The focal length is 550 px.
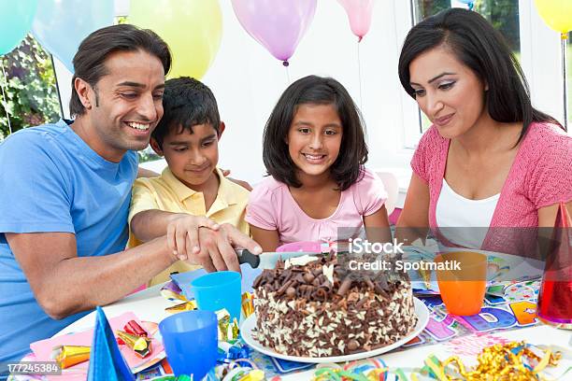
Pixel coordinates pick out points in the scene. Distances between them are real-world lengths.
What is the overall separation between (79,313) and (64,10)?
132 centimetres

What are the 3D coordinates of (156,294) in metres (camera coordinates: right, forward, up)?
(-0.31, 1.35, -0.25)

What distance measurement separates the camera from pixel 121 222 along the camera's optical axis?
5.40 ft

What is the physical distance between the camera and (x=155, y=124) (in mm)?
1662

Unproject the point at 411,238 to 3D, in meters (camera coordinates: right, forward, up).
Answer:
(0.40, 1.78, -0.15)

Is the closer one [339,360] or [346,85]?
[339,360]

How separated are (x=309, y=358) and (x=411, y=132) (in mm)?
2839

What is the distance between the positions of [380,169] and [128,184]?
6.83 feet

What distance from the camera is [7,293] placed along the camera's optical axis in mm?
1486

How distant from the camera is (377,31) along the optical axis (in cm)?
339

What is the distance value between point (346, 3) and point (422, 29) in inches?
49.3

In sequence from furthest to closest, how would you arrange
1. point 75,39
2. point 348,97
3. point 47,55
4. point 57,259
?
point 47,55
point 75,39
point 348,97
point 57,259

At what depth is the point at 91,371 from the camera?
79cm

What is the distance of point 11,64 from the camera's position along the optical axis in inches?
127

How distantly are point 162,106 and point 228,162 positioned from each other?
232cm

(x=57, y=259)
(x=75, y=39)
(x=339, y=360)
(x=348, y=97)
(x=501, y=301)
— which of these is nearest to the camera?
(x=339, y=360)

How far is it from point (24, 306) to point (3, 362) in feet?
0.49

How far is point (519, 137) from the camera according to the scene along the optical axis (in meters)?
1.55

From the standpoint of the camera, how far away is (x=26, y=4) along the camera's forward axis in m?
2.05

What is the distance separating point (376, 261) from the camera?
95cm

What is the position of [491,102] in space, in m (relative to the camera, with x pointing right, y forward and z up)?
(0.57, 1.55, 0.25)

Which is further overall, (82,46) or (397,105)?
(397,105)

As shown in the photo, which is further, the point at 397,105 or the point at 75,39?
the point at 397,105
